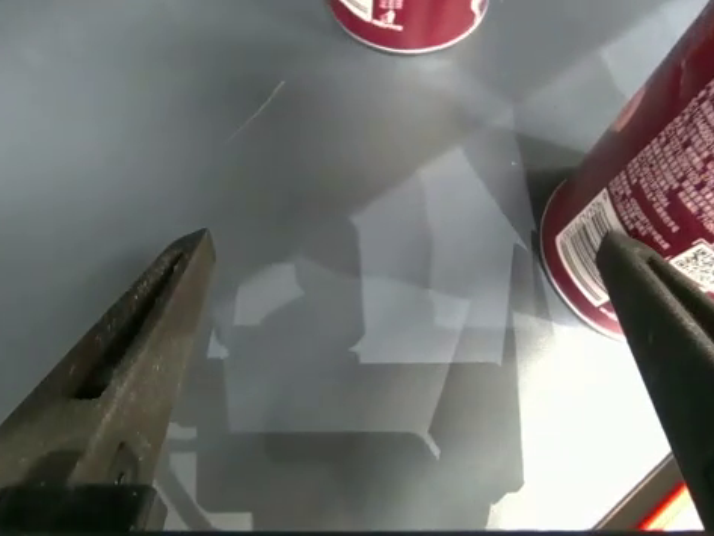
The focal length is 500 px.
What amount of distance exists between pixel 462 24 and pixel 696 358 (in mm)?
143

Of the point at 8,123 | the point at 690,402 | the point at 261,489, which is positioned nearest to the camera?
the point at 690,402

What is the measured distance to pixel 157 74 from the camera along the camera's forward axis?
0.17 m

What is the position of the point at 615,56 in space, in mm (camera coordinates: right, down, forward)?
(101, -83, 191)

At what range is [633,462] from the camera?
0.14 m

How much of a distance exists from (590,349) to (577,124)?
0.270 ft

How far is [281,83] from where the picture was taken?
175 millimetres

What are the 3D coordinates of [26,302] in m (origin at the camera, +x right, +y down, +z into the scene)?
(-0.098, 0.010, 0.147)

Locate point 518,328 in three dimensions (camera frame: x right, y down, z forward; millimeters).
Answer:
(50, 18, 150)

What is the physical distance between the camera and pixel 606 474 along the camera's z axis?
13.7cm

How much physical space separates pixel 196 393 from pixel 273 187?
0.07 m

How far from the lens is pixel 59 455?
68mm

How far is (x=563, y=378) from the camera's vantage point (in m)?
0.14

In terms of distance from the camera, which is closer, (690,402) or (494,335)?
(690,402)

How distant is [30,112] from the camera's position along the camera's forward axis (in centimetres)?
16.8

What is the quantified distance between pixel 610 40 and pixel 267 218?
0.506 feet

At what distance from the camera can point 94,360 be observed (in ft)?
0.28

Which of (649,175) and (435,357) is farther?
(435,357)

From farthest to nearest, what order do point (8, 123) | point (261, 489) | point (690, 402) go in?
point (8, 123) > point (261, 489) > point (690, 402)

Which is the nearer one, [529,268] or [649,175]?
[649,175]

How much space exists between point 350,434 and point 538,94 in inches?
5.38

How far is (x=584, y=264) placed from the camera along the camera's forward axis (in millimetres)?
137

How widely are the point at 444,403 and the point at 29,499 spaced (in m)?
0.10
